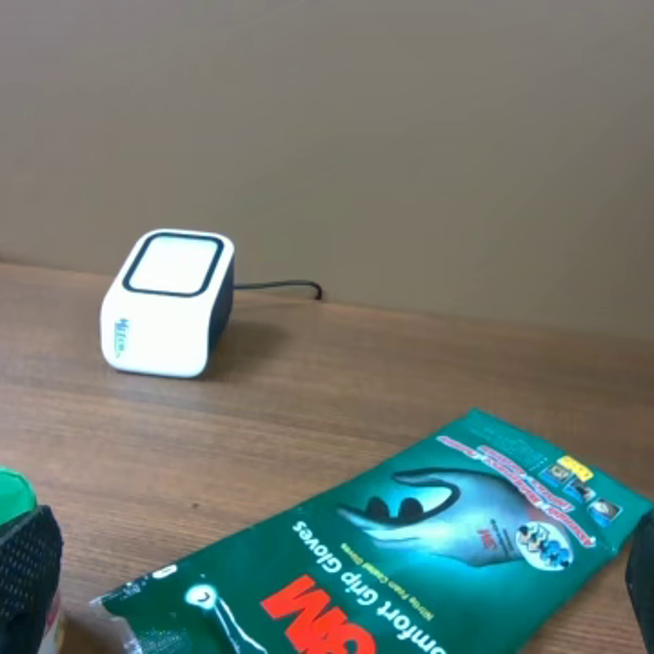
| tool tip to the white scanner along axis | 0.364 meters |
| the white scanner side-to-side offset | 0.141 meters to the left |
